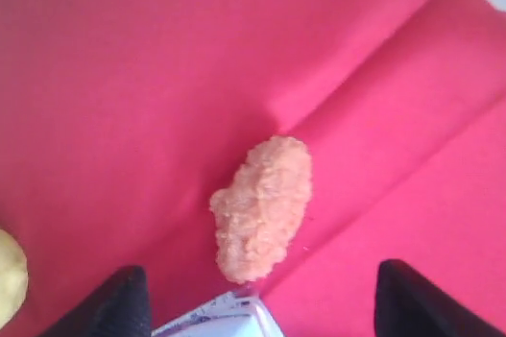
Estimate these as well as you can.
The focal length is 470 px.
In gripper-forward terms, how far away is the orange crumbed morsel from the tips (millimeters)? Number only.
92
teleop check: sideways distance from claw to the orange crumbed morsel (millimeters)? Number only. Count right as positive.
3
